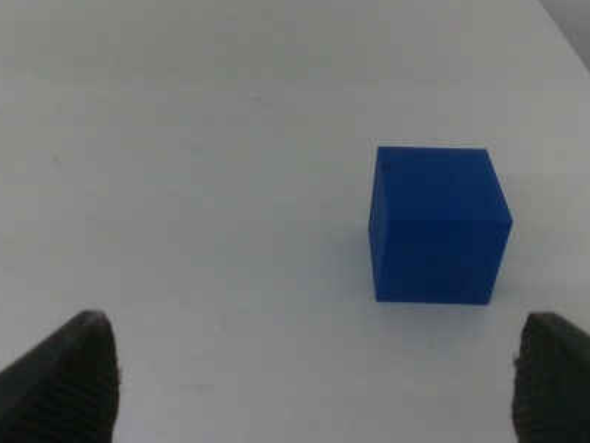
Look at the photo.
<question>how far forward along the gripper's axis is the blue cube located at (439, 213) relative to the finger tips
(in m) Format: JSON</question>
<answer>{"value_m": 0.15}</answer>
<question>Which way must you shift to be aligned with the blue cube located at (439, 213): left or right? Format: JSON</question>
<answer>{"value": "right"}</answer>
